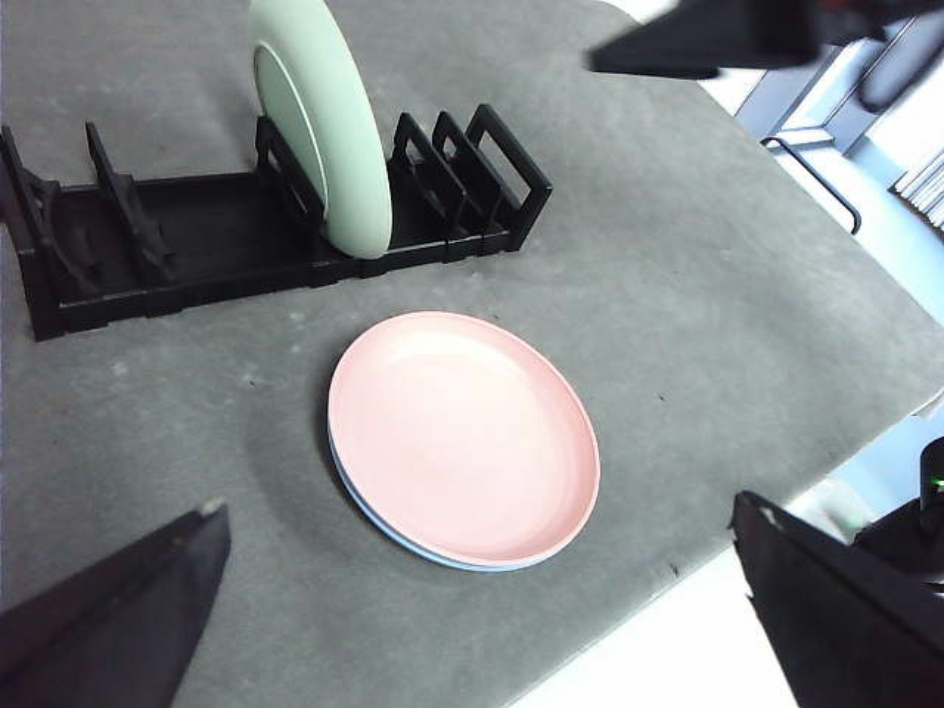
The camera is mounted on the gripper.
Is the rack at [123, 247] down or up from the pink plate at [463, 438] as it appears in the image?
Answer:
Up
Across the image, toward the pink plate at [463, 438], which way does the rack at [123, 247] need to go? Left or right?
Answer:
Right
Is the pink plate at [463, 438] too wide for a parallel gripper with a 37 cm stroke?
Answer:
No
